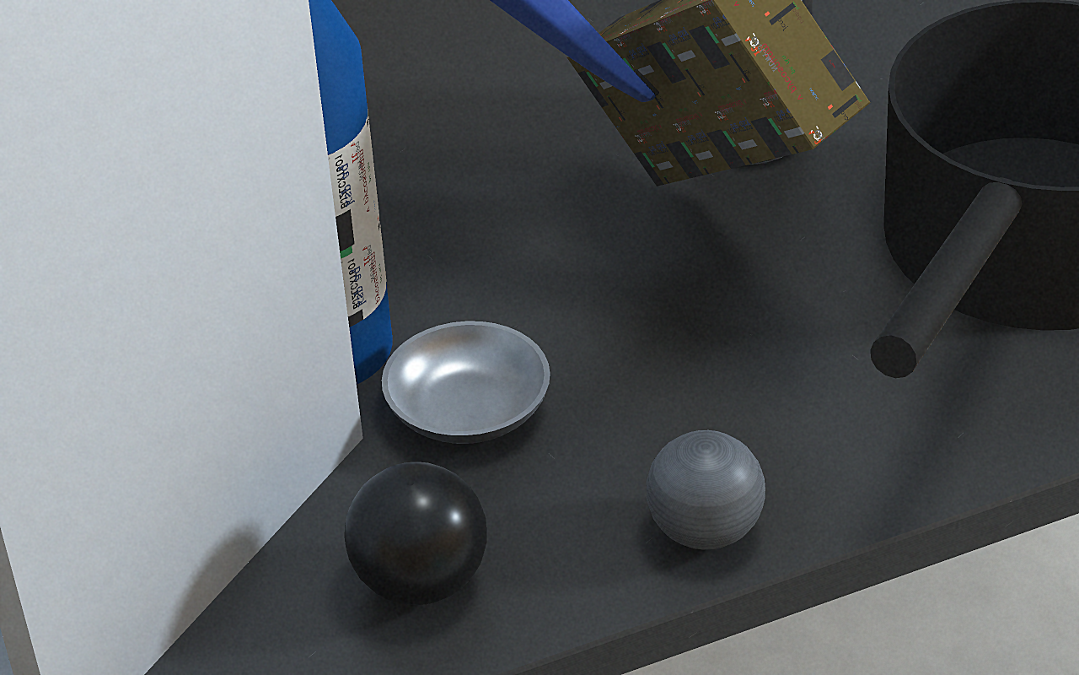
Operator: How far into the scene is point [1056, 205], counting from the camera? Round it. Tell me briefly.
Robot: It's roughly 1.2 m from the lens.
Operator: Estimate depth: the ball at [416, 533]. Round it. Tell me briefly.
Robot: Its depth is about 1.1 m.
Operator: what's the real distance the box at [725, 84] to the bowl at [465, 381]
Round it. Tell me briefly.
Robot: Straight line: 0.2 m.
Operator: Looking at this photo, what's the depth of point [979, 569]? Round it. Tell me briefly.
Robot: I'd say 2.2 m.
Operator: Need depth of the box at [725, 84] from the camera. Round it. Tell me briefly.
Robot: It's about 1.2 m away.
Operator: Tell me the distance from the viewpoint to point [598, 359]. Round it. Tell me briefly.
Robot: That's 1.3 m.
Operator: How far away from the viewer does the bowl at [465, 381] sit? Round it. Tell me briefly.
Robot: Roughly 1.3 m.
